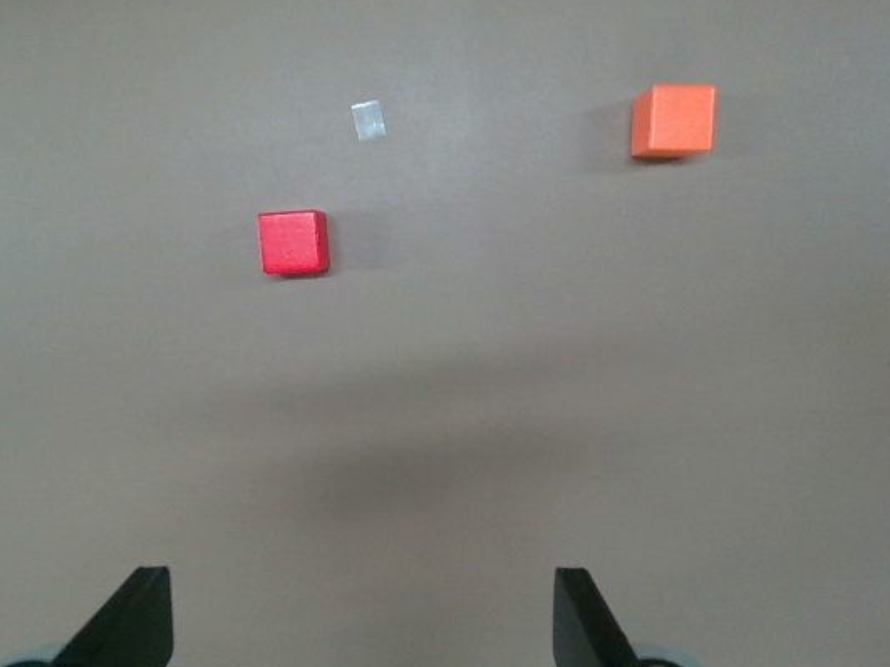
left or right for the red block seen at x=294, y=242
left
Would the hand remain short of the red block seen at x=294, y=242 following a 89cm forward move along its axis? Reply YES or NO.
NO
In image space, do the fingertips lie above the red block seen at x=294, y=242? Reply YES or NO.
NO
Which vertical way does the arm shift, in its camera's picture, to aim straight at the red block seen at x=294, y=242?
up
